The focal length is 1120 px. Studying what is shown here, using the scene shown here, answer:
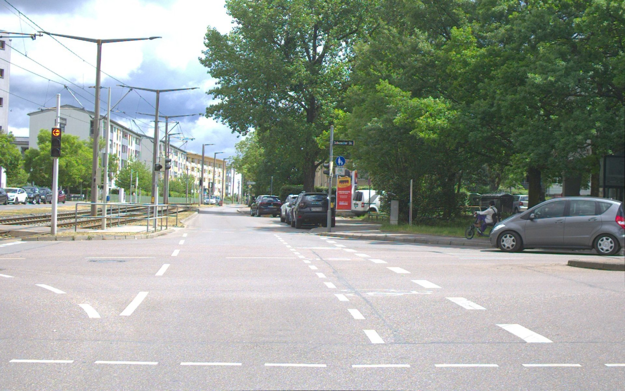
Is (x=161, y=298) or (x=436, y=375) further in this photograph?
(x=161, y=298)

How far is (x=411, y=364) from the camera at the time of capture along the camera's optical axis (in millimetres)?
9488

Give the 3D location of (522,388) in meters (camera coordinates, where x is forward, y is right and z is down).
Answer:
(8.37, 1.59, 1.47)

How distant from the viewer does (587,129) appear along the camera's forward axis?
33.8m

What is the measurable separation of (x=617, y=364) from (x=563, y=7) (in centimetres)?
3032

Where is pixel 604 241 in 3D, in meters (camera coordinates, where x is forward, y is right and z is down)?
(29.74, 7.86, 1.32)

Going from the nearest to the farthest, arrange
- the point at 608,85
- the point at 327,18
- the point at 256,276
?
the point at 256,276 < the point at 608,85 < the point at 327,18

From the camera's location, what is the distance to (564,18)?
3675 centimetres

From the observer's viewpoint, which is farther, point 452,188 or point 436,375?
point 452,188

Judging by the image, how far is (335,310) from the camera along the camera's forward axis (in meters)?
13.6

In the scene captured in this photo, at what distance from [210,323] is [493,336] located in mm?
3022

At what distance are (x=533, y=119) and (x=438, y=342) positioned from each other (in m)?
29.6

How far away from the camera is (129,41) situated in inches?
2392

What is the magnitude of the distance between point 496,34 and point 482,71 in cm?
149

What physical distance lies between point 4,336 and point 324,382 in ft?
12.5

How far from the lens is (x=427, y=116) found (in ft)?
142

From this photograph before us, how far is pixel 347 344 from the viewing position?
10.5 meters

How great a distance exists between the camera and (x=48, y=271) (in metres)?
19.2

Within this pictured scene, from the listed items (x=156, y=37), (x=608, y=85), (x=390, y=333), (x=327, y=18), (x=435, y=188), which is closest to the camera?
(x=390, y=333)

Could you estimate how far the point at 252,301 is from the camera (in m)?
14.3

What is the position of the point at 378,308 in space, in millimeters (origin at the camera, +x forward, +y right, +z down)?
(13851, 841, 1441)

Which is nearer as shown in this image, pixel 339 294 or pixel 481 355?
pixel 481 355

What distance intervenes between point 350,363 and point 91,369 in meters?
2.15
